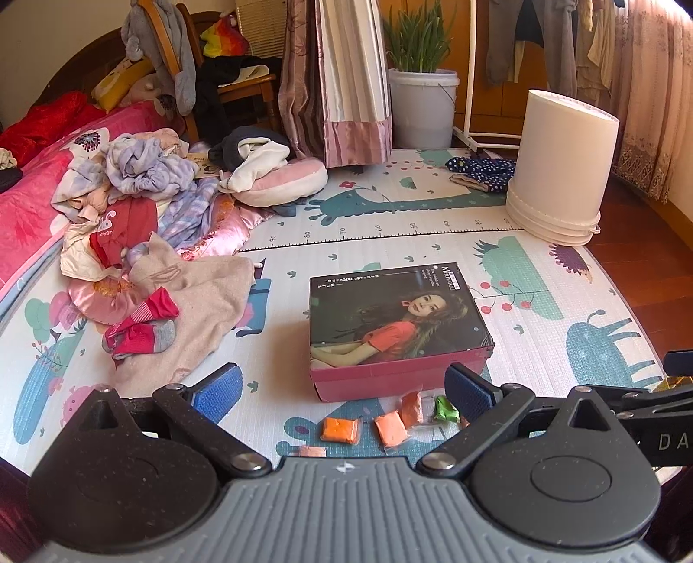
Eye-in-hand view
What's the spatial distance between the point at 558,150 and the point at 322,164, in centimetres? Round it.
roughly 74 centimetres
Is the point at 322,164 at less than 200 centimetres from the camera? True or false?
true
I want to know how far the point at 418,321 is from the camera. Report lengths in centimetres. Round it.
Looks like 51 centimetres.
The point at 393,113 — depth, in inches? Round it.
Close to 52 inches.
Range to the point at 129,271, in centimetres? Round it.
The camera is 70 centimetres from the point at 129,271.
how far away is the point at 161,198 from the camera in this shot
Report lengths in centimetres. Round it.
The point at 161,198 sits about 84 centimetres away.
